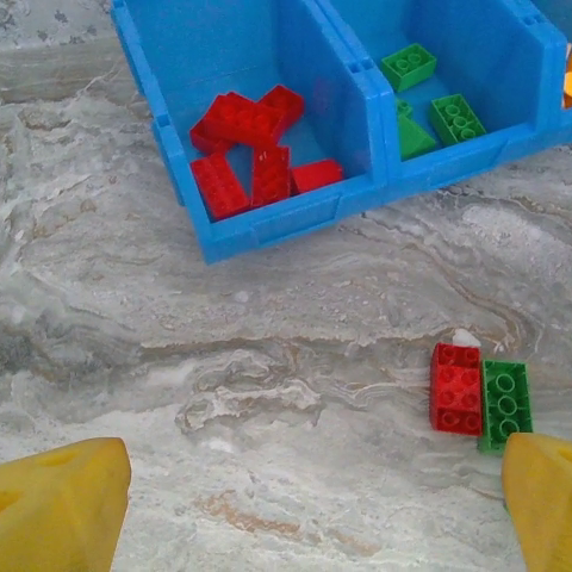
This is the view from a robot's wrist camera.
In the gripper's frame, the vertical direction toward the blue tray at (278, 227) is down.
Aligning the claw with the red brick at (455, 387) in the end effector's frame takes 10.2cm to the right and 13.6cm down.
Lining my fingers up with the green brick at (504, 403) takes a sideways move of 13.7cm to the right.
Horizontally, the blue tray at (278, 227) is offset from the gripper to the left.
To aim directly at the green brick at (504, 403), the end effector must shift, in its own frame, down.
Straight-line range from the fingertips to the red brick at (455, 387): 26.3cm.
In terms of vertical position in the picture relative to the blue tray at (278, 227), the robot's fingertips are further down.
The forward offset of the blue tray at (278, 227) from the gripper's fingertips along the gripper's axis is 27.9cm.
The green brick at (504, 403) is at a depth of 33.1cm.
